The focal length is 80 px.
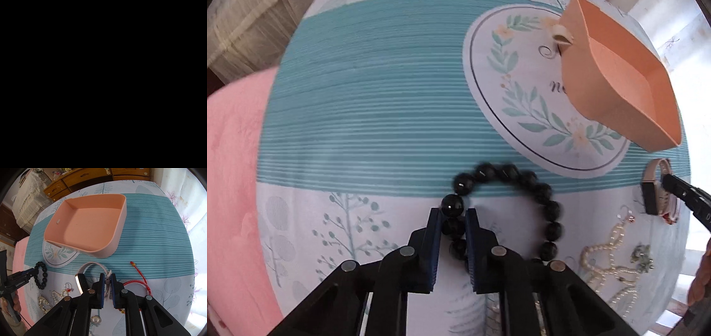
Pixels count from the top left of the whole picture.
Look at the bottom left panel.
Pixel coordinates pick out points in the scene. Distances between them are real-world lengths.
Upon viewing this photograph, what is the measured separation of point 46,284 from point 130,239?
28.6 centimetres

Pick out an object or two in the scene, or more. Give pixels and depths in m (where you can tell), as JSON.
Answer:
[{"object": "red cord bracelet", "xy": [140, 281]}, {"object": "small ring", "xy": [68, 286]}, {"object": "pearl brooch", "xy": [95, 319], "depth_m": 0.142}, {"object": "wooden dresser", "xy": [90, 175]}, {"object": "empty pink tray", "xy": [93, 250]}, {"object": "pink smart band", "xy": [90, 265]}]

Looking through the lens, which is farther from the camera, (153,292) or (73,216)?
(73,216)

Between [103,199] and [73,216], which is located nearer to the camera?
[103,199]

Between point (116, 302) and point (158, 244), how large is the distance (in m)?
0.163

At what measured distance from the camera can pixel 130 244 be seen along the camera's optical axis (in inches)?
6.86

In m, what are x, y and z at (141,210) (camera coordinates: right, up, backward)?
(0.103, 0.133, -0.191)

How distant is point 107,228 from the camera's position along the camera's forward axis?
193mm

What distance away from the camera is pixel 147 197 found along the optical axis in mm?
202

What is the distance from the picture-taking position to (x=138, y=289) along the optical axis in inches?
5.67

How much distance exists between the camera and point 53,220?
0.193 m

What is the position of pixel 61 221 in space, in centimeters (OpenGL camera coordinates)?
(-14.7, 11.5, -21.7)

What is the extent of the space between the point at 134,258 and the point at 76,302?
13.9cm

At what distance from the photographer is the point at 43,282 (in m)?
0.193

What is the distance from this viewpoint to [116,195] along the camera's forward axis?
0.150 m

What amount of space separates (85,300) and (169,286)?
7.03 inches

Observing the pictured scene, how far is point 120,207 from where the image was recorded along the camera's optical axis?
0.619 feet
